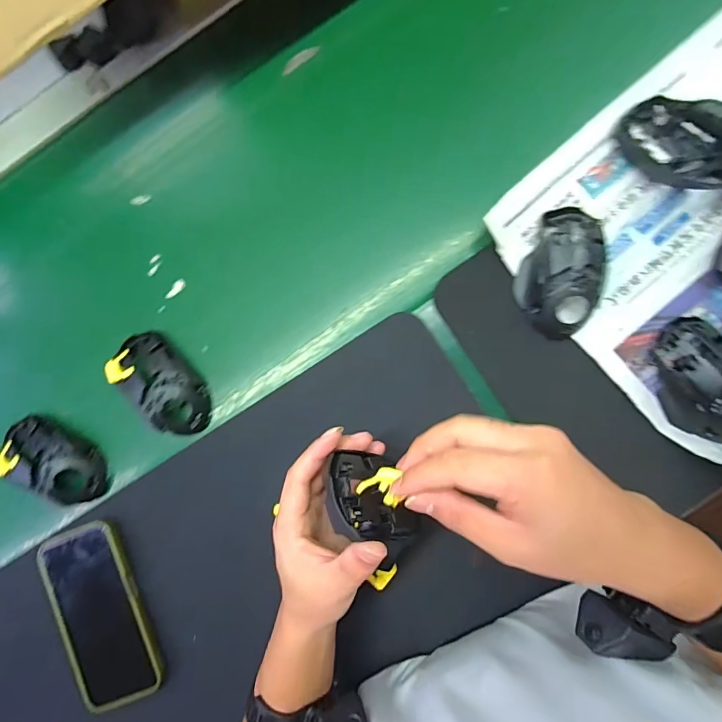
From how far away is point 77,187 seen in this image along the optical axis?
0.52 meters

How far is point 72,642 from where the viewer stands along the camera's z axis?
1.344 feet

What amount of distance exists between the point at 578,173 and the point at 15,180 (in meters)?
0.62

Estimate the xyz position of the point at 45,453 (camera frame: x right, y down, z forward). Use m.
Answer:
(-0.310, 0.091, 0.417)

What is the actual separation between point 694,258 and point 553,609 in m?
0.34

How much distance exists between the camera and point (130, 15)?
0.46 metres

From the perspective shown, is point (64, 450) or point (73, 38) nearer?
point (64, 450)

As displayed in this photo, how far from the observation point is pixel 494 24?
52.1cm

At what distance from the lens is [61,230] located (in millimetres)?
539

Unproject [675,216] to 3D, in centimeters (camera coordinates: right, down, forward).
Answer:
(29.3, -13.5, 39.6)

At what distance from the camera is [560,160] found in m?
0.40

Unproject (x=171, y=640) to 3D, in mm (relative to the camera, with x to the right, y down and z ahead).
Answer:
(-184, 272, 412)

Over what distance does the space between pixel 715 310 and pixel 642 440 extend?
136 mm

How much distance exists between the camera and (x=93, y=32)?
18.05 inches

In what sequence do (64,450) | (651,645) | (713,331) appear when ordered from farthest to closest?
(64,450), (713,331), (651,645)

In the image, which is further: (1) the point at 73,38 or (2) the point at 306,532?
(1) the point at 73,38

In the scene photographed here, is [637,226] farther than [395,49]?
No

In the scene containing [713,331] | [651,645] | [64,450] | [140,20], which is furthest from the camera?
[140,20]

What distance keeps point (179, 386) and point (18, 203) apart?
32.8cm

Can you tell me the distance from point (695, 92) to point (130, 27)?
0.58m

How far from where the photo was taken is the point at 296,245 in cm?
54.6

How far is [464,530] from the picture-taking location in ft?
0.77

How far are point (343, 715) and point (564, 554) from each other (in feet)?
0.69
